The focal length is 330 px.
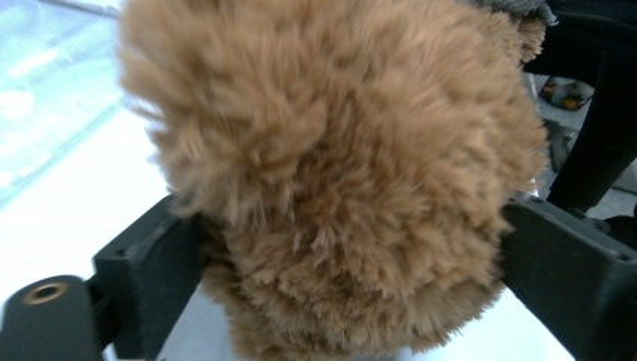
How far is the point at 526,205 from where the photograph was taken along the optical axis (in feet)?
0.252

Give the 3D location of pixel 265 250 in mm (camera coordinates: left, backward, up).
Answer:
(12, -73, -16)

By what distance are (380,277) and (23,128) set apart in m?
0.248

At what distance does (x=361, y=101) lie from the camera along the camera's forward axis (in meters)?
0.066

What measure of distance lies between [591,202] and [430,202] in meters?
0.524

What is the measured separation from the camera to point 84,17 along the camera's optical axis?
0.974 ft

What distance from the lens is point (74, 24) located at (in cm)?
28.8

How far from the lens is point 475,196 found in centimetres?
7.2

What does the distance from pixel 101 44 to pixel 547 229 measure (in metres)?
0.332

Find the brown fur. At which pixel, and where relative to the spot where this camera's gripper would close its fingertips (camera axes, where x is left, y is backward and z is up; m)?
(338,167), offset (0.006, 0.045, 0.009)

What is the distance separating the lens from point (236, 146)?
6.5 centimetres

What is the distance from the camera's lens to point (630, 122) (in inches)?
14.32

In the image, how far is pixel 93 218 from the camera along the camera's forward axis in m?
0.170

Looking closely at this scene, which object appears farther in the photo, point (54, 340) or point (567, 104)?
point (567, 104)

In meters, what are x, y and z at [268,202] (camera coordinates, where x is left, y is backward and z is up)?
(0.010, -0.069, -0.005)

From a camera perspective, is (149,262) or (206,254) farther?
(206,254)

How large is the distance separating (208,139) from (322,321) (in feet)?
0.158
